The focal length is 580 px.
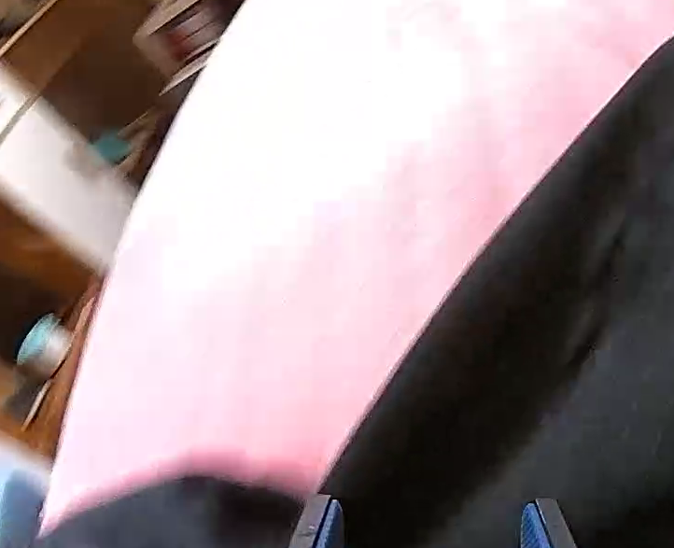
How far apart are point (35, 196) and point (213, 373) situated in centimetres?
125.0

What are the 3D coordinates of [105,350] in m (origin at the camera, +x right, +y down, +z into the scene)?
(-0.190, 0.056, 0.443)

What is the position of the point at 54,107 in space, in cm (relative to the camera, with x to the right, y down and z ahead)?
(-100.3, -60.8, 181.0)

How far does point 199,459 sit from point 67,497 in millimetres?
152

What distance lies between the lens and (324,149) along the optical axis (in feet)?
1.344

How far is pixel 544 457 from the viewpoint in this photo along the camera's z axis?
0.455 ft

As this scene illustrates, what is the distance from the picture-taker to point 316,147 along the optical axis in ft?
1.368

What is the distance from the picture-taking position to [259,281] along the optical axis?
0.356 metres

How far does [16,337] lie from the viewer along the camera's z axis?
1479 millimetres

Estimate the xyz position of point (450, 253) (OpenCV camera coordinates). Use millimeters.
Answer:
(55, -10, 277)

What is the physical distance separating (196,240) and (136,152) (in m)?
1.458

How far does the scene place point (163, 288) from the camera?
43.1 centimetres

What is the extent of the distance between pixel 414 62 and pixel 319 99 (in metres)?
0.088

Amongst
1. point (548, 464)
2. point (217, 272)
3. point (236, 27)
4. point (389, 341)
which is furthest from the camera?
point (236, 27)

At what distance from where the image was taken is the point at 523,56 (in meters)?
0.352

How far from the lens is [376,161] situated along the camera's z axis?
0.362 meters

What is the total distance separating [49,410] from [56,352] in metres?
0.132

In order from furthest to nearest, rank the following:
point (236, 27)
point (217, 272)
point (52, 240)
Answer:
point (52, 240) > point (236, 27) > point (217, 272)

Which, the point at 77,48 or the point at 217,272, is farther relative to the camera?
the point at 77,48

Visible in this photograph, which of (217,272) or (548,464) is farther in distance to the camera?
(217,272)

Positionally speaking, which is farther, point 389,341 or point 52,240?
point 52,240

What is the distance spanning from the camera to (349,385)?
263mm

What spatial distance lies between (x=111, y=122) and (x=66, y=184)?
70.5 centimetres
